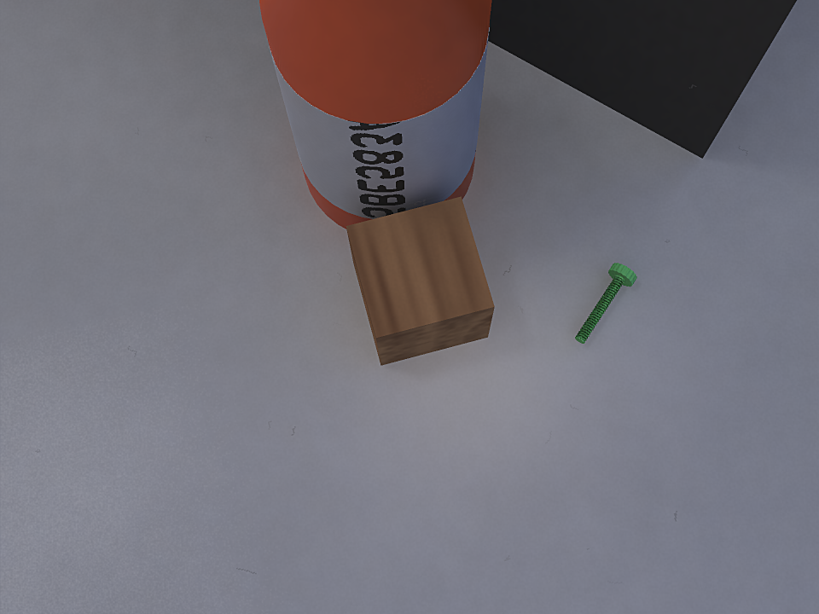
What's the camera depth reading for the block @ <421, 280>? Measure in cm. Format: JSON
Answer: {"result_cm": 26.1}
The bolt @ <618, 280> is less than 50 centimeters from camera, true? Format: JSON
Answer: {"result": true}
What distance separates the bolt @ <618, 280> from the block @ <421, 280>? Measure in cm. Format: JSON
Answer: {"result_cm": 5.7}
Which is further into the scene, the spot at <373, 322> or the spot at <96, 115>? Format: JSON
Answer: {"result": "spot at <96, 115>"}
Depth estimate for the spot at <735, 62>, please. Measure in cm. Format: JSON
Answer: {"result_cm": 25.4}
